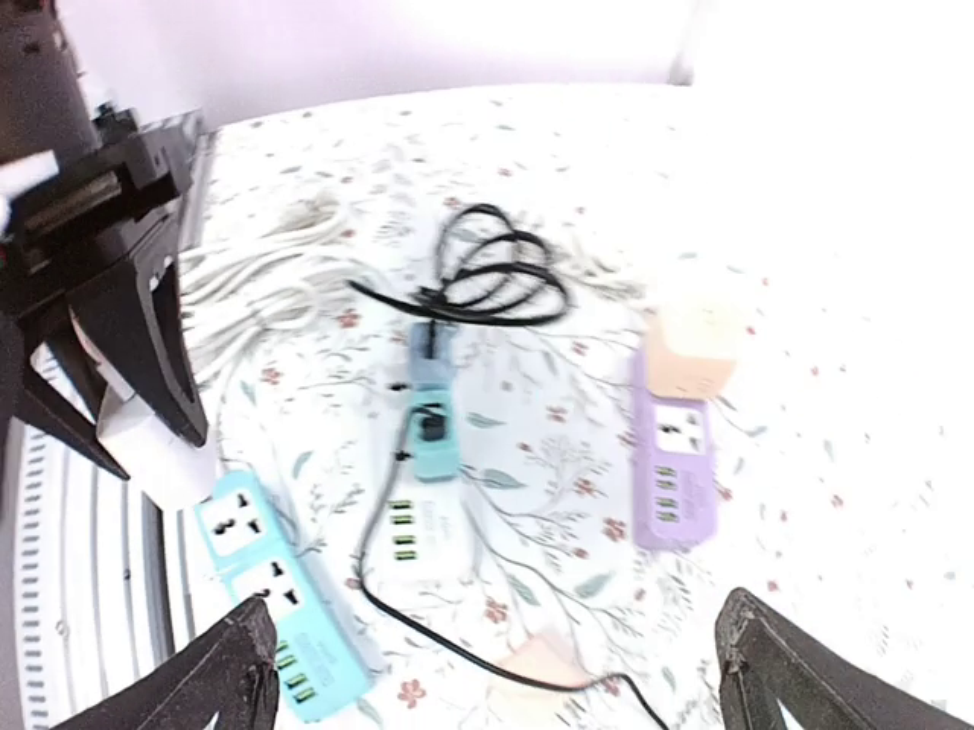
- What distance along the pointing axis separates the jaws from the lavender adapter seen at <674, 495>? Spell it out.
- Nineteen centimetres
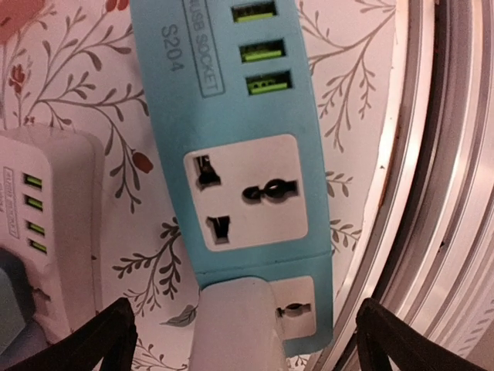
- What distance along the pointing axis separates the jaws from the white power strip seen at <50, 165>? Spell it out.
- One centimetre
